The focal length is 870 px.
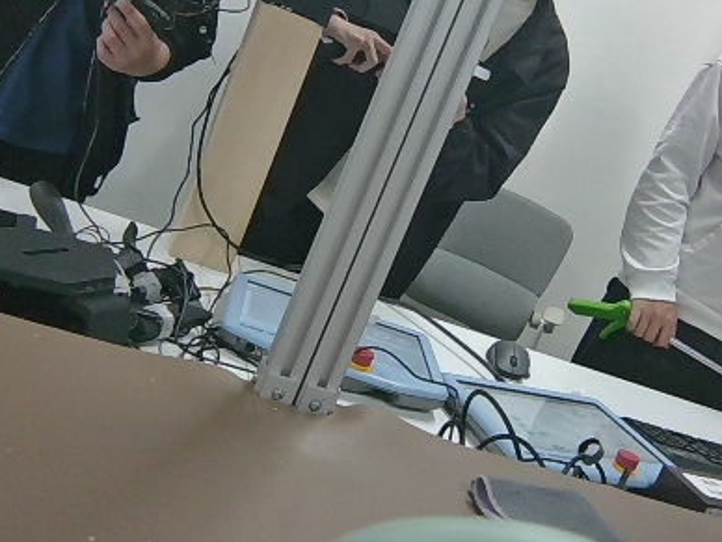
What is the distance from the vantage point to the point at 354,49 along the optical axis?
55.54 inches

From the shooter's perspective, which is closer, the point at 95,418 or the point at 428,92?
the point at 95,418

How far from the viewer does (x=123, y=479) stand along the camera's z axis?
54.7 centimetres

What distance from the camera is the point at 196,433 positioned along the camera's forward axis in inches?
24.86

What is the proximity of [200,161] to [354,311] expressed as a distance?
63.0 cm

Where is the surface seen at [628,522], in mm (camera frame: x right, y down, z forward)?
(238, 223, 778)

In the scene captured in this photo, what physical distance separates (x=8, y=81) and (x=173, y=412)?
3.522ft

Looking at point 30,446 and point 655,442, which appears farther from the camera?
point 655,442

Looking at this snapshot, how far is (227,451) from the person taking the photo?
0.624 meters

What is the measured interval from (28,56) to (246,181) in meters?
0.525

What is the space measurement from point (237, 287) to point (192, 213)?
0.537 ft

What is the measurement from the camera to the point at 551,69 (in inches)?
63.31

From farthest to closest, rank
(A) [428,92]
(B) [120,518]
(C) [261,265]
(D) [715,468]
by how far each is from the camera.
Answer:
(C) [261,265]
(D) [715,468]
(A) [428,92]
(B) [120,518]

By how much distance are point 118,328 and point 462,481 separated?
33.3 cm

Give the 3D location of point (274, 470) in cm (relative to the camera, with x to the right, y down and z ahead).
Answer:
(-6.1, 14.0, 62.7)

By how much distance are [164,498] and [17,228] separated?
1.246ft

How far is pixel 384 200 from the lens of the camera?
26.89 inches

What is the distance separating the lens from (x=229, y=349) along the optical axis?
1060 millimetres

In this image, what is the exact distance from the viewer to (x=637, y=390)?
159.1 cm

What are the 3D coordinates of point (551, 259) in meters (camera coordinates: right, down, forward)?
(0.581, -0.034, 2.619)

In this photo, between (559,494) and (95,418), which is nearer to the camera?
(95,418)

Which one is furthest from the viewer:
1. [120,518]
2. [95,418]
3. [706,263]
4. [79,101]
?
[706,263]

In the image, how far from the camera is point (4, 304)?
0.763 m
